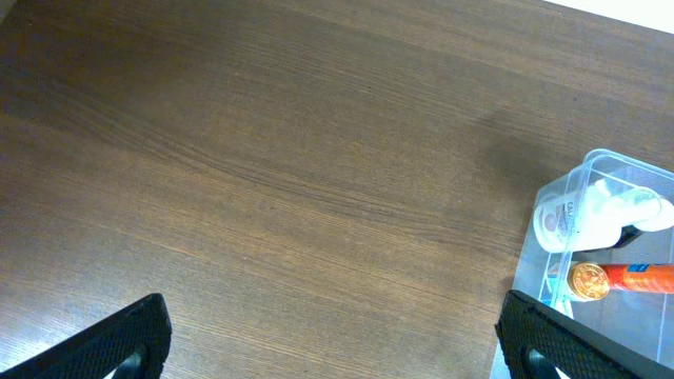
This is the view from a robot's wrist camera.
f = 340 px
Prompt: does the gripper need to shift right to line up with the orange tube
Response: yes

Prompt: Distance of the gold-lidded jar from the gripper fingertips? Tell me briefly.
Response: My estimate: 38.7cm.

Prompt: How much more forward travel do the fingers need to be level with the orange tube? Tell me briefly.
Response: Around 19.1cm to go.

